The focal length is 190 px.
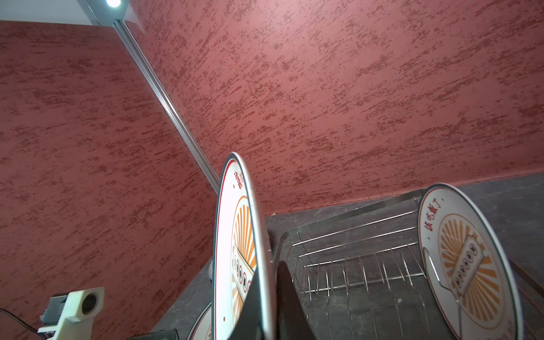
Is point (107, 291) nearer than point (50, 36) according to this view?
Yes

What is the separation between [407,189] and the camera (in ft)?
1.740

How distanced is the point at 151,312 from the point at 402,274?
74.8 centimetres

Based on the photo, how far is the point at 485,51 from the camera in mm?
356

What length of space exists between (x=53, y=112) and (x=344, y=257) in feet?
2.986

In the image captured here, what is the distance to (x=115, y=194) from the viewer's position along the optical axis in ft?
2.109

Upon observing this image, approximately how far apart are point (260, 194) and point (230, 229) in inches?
25.55

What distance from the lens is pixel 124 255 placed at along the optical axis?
621 millimetres

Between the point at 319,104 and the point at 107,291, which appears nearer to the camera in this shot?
the point at 319,104

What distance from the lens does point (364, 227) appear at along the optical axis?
1.596 ft

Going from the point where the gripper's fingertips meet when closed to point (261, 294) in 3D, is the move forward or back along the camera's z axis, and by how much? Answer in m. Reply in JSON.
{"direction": "back", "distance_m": 0.025}

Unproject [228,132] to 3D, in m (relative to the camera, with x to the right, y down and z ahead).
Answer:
(-0.159, -0.121, 0.758)

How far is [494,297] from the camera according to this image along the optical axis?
0.566 ft

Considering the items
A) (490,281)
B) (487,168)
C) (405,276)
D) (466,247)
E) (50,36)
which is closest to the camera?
(490,281)

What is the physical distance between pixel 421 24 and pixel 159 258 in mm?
958

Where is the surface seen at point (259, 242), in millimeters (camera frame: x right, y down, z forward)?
(-4, 30, 79)

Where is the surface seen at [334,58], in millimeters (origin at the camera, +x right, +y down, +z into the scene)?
(162, -247, 471)

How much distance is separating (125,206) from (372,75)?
83.2cm

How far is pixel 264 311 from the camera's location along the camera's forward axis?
0.213ft

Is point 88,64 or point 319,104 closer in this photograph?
point 319,104

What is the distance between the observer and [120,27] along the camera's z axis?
0.760 m

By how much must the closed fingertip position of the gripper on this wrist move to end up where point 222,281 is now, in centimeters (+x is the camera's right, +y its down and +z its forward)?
(-4.5, 5.8, 9.6)

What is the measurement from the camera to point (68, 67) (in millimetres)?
631

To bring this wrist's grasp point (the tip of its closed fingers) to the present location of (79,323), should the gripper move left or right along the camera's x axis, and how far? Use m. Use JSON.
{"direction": "left", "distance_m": 0.232}

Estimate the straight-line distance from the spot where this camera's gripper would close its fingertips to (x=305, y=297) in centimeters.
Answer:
38.5

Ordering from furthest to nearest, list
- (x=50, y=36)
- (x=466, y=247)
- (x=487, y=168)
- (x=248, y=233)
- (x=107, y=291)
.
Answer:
(x=50, y=36) > (x=107, y=291) > (x=487, y=168) > (x=466, y=247) > (x=248, y=233)

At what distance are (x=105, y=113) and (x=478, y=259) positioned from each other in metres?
0.961
